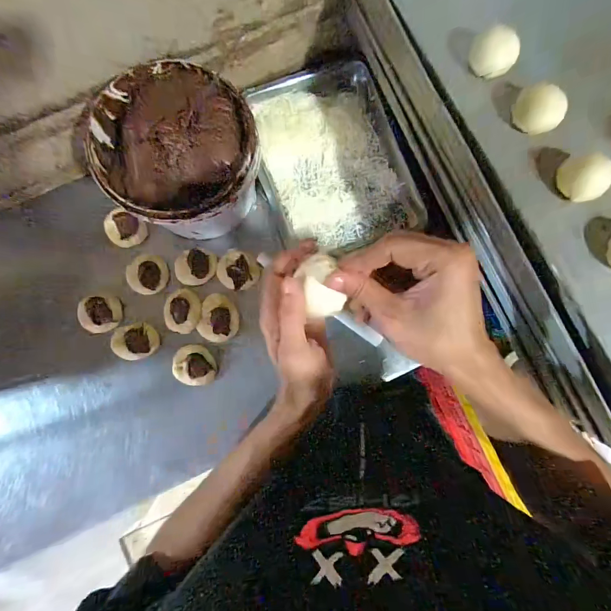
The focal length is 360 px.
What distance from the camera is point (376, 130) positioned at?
0.658 metres

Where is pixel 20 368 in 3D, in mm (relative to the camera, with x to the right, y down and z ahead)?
(-572, 127, 721)

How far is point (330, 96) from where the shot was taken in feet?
2.158

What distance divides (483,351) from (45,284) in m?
0.804

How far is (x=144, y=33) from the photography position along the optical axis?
0.469 meters

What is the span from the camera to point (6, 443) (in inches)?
23.44

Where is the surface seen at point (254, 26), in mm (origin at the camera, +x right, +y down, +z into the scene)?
(-75, -415, 536)

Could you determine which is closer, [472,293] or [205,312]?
[472,293]

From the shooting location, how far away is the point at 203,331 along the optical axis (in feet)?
2.017

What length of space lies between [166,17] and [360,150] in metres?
0.352

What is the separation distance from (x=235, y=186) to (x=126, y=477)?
1.664ft

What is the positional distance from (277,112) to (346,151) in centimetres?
14.1

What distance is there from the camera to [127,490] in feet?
1.973

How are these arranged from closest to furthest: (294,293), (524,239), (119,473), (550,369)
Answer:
1. (294,293)
2. (524,239)
3. (550,369)
4. (119,473)

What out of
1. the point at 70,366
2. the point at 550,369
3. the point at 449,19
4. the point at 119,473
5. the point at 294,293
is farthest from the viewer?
the point at 70,366

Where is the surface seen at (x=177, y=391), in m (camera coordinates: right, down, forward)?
(-0.217, 0.147, 0.610)

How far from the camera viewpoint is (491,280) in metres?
0.510

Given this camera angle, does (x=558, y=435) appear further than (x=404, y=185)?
No

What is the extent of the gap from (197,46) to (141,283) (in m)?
0.371

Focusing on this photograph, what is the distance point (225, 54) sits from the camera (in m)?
0.550

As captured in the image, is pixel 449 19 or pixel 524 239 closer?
pixel 524 239

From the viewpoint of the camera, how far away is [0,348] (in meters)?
0.716

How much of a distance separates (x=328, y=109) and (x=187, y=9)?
0.889 feet
